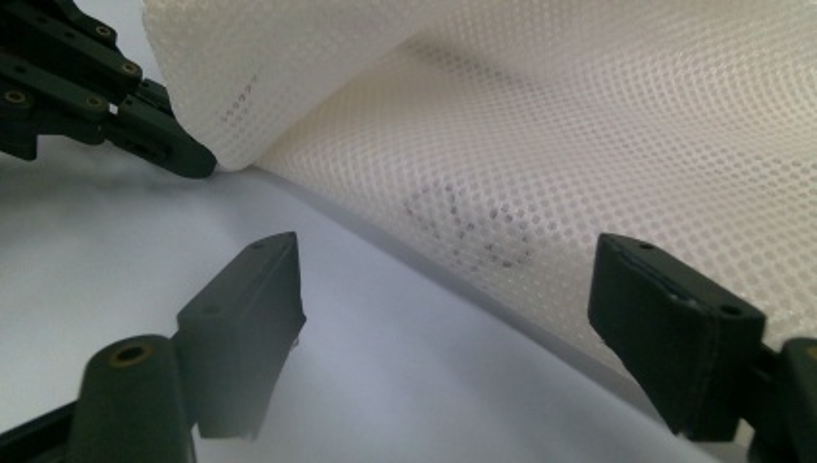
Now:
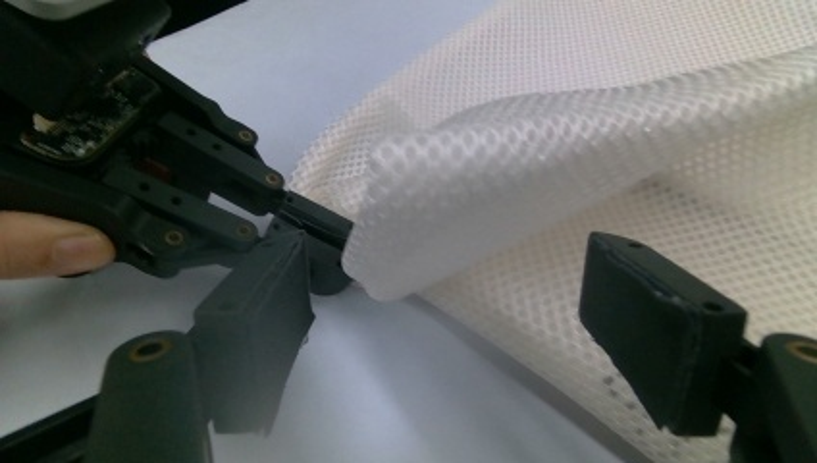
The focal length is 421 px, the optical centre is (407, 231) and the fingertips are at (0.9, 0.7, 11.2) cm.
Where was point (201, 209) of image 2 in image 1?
[48, 79]
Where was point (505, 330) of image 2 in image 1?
[357, 197]
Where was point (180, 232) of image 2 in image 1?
[22, 93]
